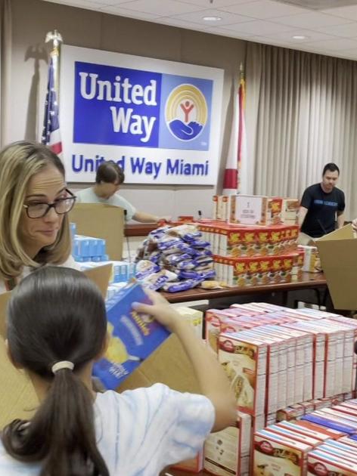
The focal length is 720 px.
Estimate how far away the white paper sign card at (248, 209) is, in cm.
427.3
